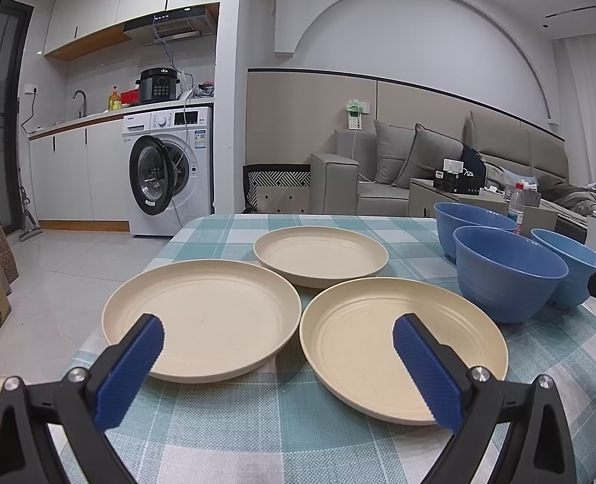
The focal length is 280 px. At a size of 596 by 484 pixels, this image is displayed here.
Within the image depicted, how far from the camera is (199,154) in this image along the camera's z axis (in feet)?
4.985

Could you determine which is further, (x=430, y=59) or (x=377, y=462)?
(x=430, y=59)

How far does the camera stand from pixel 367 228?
59.2cm

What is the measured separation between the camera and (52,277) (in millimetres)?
1042

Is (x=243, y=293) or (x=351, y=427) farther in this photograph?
(x=243, y=293)

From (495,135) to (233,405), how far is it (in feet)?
9.297

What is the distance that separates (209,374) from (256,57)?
2.309 m

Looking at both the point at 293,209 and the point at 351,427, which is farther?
the point at 293,209

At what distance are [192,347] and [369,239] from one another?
1.061 feet

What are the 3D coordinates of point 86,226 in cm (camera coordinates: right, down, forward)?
(-170.4, -11.9, 173.4)

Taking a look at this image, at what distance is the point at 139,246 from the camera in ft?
5.103

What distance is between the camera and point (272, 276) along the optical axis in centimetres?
31.4

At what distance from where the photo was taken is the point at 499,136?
194.2 centimetres

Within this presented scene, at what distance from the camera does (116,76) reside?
1751 mm

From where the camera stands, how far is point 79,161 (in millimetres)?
1538

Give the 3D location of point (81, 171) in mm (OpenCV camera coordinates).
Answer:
(-1657, -541, 1569)

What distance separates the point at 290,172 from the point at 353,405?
2.084 m
